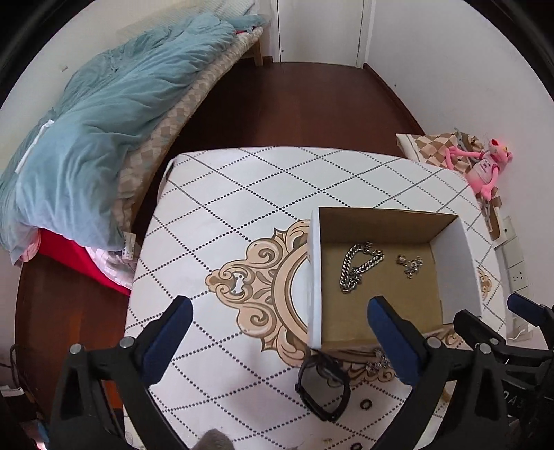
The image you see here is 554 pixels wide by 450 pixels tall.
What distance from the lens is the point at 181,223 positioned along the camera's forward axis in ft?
0.886

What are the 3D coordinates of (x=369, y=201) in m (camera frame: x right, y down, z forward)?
(0.126, -0.047, 0.275)

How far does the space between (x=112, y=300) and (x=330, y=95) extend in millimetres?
1768

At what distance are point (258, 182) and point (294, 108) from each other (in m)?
1.126

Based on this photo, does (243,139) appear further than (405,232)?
Yes

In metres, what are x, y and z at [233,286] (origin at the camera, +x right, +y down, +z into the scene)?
(-0.051, 0.057, 0.230)

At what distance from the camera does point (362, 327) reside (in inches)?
7.94

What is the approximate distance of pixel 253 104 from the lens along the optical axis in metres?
1.201

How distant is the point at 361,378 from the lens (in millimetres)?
176

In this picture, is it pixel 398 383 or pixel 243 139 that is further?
pixel 243 139

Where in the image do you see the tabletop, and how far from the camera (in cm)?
(242, 194), 28.7 cm

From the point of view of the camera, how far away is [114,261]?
310mm

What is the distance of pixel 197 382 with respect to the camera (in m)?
0.179

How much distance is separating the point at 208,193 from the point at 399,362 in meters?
0.294

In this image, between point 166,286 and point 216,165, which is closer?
point 166,286

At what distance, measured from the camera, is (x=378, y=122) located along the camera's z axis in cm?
109.7

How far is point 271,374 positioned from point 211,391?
0.071 metres

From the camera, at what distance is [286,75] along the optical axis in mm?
1454
